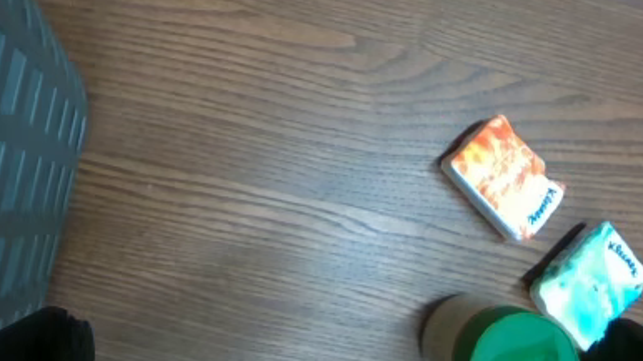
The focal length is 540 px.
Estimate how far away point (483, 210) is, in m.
0.38
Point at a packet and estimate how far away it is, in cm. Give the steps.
Pixel: (495, 167)
Opposite edges: (470, 139), (544, 224)
Apparent span = √((544 − 470)² + (224 − 139)²) = 113 px
Physical span ≈ 7.7 cm
Depth = focal length × physical span ÷ apparent span = 540 × 7.7 ÷ 113 = 36.8 cm
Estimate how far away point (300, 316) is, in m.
0.36
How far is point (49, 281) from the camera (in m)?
0.33
